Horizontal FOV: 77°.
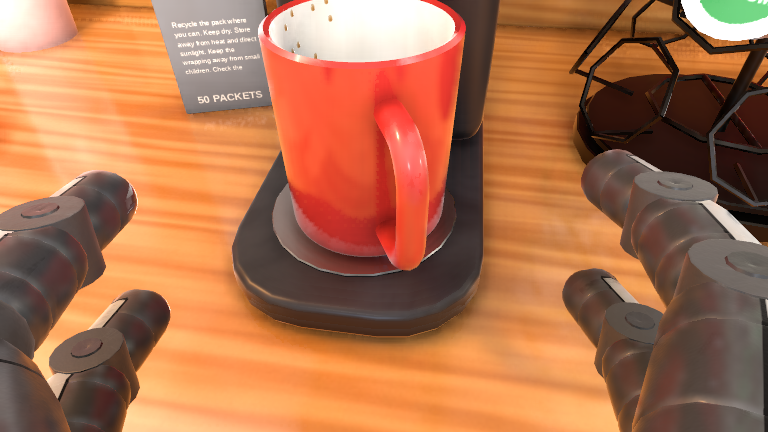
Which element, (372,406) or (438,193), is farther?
(438,193)

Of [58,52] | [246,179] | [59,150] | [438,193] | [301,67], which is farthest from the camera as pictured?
[58,52]

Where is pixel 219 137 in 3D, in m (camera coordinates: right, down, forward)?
(-0.116, -0.055, 0.340)

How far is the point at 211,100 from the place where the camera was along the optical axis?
0.360 meters

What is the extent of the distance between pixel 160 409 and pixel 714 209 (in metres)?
0.198

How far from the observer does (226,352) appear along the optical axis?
8.31 inches

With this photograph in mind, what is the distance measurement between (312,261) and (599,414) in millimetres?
135

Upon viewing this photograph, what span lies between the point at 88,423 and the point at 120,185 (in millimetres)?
54

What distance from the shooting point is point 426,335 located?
0.217 meters

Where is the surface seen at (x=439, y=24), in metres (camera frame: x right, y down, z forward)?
(0.024, -0.081, 0.205)

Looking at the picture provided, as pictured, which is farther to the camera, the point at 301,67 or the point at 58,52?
the point at 58,52

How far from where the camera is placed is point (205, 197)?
0.290 m

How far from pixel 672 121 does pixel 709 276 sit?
0.256m

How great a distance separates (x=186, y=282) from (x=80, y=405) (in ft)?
0.475

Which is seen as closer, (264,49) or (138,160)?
(264,49)

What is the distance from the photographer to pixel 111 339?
0.119 meters

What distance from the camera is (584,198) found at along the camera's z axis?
0.288 meters

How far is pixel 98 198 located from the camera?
11.1 centimetres

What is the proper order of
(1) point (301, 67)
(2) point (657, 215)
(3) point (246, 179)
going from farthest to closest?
(3) point (246, 179)
(1) point (301, 67)
(2) point (657, 215)

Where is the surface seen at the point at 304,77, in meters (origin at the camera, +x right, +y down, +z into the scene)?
(-0.027, -0.048, 0.166)

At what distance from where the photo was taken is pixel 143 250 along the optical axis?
25.8cm

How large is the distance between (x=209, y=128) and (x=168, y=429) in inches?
8.75

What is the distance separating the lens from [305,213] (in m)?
0.219
